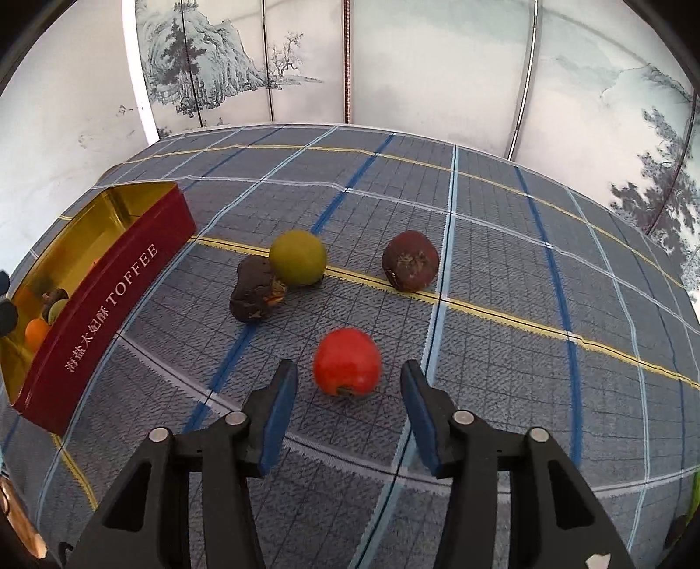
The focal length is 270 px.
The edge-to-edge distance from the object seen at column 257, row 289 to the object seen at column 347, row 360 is 3.8 cm.
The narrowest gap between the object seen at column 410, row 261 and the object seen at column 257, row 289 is 5.9 cm.
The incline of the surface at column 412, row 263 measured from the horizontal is 44 degrees.
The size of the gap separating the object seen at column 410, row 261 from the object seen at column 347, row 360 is 4.9 cm.
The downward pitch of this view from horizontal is 49 degrees.
